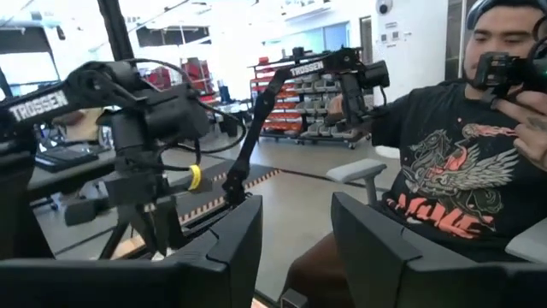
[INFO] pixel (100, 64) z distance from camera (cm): 33.9
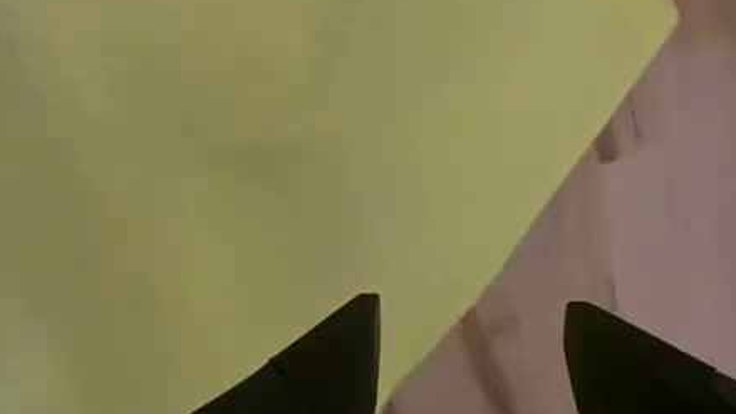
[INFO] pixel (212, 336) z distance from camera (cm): 16.1
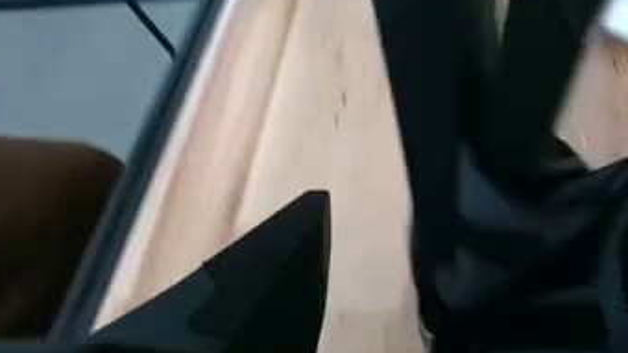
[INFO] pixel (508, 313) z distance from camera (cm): 9.0
